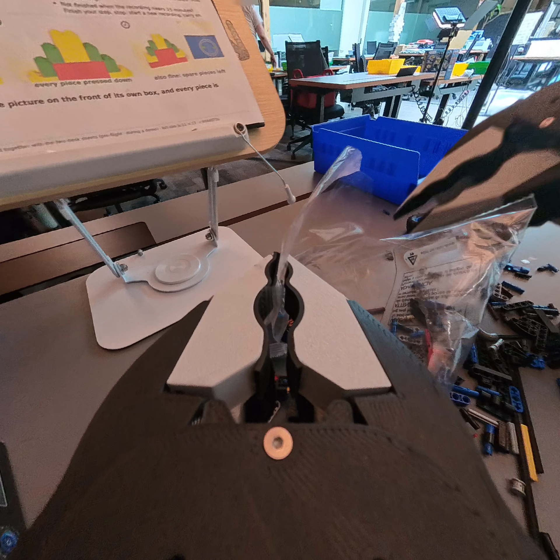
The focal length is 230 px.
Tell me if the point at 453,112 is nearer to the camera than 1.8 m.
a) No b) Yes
a
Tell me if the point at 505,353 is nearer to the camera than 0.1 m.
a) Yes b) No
b
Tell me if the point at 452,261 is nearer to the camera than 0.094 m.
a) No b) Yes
a
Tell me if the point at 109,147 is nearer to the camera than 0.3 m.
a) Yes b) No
a
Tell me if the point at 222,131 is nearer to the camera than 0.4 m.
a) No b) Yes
b
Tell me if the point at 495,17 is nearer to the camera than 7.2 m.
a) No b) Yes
b
